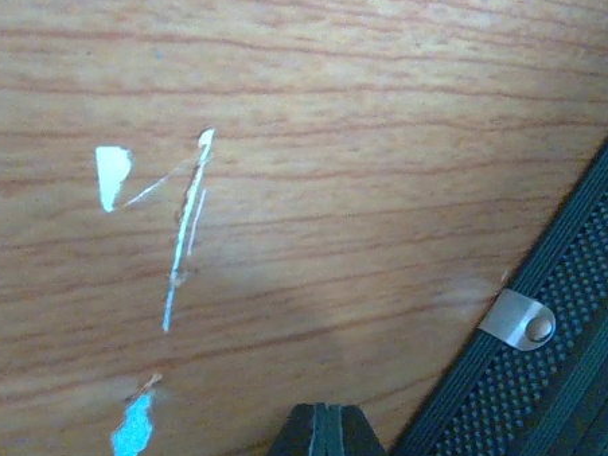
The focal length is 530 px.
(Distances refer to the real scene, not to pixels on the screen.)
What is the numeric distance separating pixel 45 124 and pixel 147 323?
0.097 feet

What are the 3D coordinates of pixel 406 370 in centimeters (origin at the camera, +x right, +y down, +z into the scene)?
(2.1, 2.9, 10.6)

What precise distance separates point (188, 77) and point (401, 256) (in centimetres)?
5.0

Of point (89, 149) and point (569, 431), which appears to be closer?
point (89, 149)

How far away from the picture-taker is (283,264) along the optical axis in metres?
0.085

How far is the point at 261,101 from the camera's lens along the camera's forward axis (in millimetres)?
77

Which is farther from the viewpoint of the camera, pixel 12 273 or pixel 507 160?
pixel 507 160

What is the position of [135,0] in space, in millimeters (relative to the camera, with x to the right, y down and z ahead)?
(-21, -28, 66)

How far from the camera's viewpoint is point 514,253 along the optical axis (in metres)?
0.116

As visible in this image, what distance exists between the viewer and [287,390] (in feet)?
0.298

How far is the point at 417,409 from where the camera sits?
11.0 centimetres

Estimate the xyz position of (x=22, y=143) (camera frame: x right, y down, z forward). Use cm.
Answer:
(-3.3, -1.0, 6.3)

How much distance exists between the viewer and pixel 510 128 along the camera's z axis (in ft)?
0.349

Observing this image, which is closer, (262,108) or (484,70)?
(262,108)

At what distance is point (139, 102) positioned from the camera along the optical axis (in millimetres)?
69

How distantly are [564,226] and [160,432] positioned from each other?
0.094 m

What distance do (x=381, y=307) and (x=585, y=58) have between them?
0.073 m

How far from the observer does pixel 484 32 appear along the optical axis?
3.83 inches

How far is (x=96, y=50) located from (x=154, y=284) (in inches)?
1.23

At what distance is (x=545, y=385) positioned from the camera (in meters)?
0.097

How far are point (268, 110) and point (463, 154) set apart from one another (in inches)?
1.68
